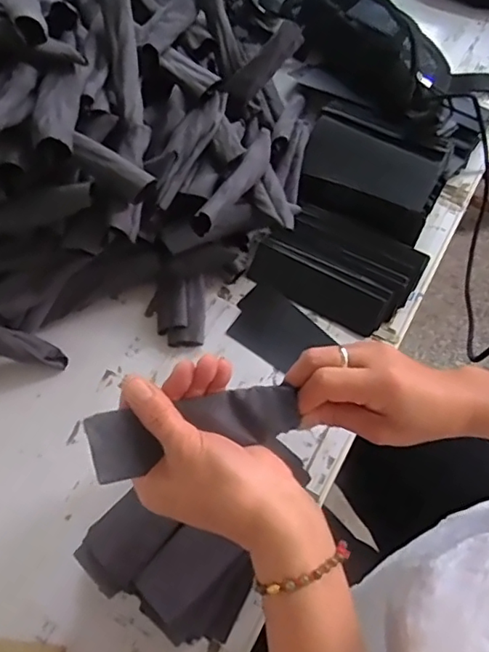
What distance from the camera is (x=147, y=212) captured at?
0.56 meters

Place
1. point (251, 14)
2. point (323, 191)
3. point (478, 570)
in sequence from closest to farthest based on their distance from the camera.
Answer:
1. point (478, 570)
2. point (323, 191)
3. point (251, 14)

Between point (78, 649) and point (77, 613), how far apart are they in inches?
1.06

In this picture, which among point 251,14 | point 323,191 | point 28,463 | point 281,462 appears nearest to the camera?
point 281,462

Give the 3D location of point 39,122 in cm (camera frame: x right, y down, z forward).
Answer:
(-17.1, -17.2, 46.0)

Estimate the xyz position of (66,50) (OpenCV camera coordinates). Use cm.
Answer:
(-15.6, -24.3, 47.8)

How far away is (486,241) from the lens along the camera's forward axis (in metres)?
1.53

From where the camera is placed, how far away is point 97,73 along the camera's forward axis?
512 millimetres

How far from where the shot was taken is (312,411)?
386 mm

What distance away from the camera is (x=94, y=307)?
0.63m

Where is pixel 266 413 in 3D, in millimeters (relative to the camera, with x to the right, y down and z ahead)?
(16, 59, 386)

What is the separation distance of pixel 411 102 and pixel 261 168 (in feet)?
0.66

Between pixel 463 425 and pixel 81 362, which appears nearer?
pixel 463 425

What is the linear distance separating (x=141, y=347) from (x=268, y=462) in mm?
280

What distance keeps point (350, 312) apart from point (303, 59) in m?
0.40

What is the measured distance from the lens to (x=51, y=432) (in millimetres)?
570

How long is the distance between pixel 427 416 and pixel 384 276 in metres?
0.23

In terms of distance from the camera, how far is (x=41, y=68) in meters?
0.48

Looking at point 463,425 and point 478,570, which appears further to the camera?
point 463,425

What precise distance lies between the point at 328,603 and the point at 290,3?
0.76 meters

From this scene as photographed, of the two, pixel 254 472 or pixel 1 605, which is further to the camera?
pixel 1 605

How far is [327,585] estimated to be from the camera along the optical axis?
1.095 feet

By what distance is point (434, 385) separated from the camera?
0.39 m
